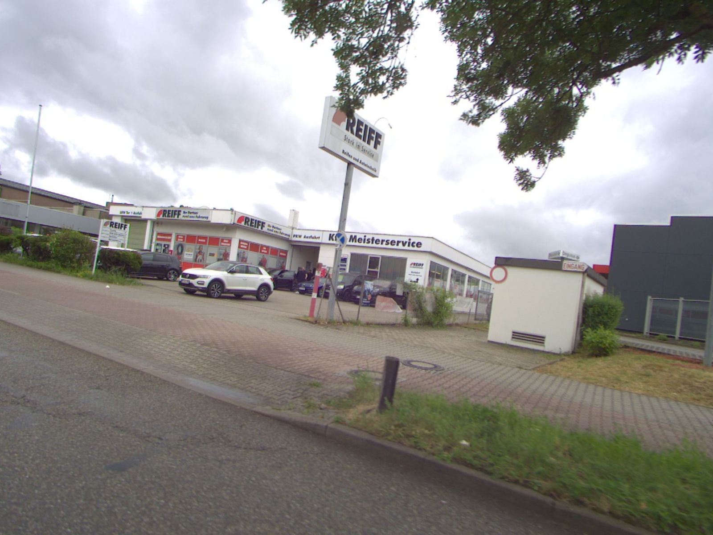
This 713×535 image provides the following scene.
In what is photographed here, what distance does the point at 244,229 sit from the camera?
99.6 ft

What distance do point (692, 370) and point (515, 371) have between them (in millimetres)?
3928

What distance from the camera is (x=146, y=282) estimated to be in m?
21.7

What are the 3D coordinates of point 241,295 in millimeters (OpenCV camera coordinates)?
(-4819, 1142, 18231)

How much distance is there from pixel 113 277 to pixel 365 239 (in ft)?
56.6

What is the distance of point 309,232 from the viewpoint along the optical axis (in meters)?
33.6

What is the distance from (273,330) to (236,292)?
25.5 feet

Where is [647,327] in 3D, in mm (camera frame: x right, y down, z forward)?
(13200, 2632, 20410)

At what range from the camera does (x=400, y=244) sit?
97.8ft

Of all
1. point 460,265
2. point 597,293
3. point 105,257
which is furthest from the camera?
point 460,265

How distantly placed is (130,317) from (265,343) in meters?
3.46

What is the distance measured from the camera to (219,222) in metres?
29.4

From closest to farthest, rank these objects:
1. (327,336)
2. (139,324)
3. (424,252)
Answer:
(139,324) < (327,336) < (424,252)

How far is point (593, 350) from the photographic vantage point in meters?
12.4

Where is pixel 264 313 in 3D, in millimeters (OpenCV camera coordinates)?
(-2939, 1402, 13945)

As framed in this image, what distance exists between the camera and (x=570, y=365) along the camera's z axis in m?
11.4

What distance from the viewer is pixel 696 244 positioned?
20962mm

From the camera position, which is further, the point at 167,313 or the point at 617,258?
the point at 617,258

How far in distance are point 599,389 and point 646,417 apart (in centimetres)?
186

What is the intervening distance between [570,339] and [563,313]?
0.74 metres

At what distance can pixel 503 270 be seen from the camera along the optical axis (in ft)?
48.0

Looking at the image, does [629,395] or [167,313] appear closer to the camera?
[629,395]

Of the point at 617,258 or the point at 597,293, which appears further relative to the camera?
the point at 617,258
